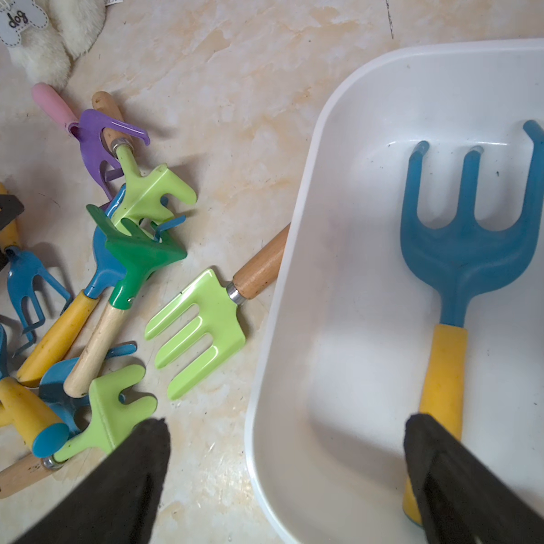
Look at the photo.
**Question:** From this vantage point, how far off is the wooden handle seen at (91, 359) in millimeters?
**Answer:** 258mm

**Question:** Measure the sideways offset of the wooden handle seen at (91, 359) from the jaws. Give it in millimeters.
**Answer:** left by 165mm

